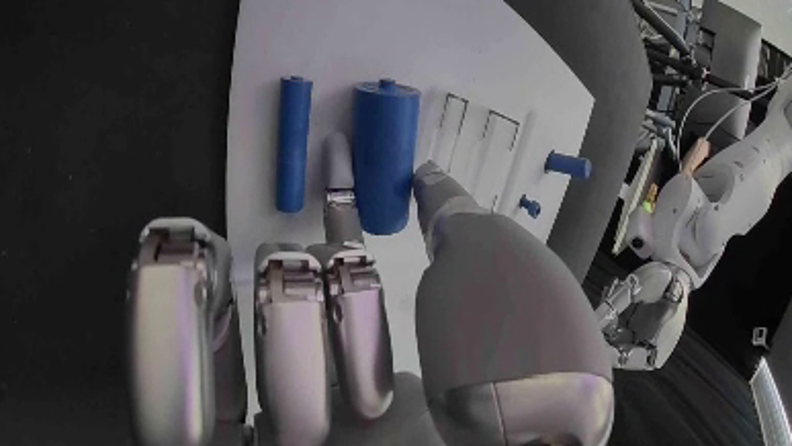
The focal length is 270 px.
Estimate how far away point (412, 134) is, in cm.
12.7
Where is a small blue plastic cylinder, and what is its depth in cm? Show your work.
Pixel: (385, 113)
Edges: (353, 157), (414, 157)
Span in pixels = 414 - 353 = 61 px
True span: about 2.9 cm
Depth = focal length * true span / span in pixels = 270 * 2.9 / 61 = 12.8 cm
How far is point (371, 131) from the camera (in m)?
0.122
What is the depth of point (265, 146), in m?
0.121
